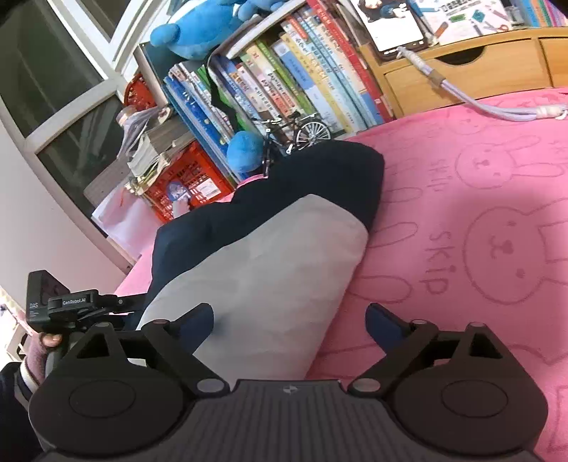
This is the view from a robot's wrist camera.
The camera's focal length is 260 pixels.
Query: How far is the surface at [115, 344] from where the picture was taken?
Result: 6.5 cm.
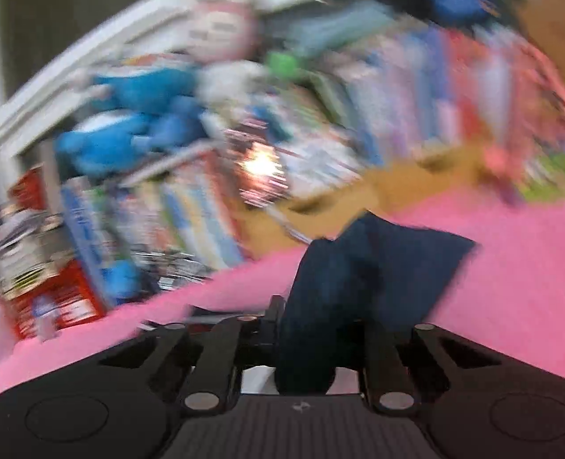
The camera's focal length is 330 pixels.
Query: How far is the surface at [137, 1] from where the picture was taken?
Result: 62.4 cm.
